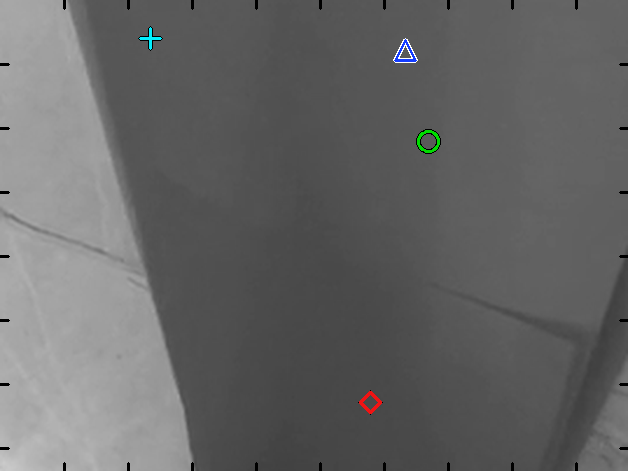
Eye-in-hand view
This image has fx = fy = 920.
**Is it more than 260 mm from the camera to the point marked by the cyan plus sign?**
Nope.

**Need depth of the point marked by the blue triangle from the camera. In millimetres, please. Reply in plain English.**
The scene depth at the point marked by the blue triangle is 100 mm.

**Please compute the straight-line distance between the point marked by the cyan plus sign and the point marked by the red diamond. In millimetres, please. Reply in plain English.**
Taking depth into account, the point marked by the cyan plus sign and the point marked by the red diamond are 49 mm apart.

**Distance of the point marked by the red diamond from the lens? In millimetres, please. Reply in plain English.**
Seen from the camera, the point marked by the red diamond lies at a depth of 98 mm.

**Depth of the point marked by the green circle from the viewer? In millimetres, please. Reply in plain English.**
The point marked by the green circle has a depth from the camera of 99 mm.

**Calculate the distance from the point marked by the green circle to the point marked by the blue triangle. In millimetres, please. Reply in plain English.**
Straight-line distance, the point marked by the green circle to the point marked by the blue triangle: 10 mm.

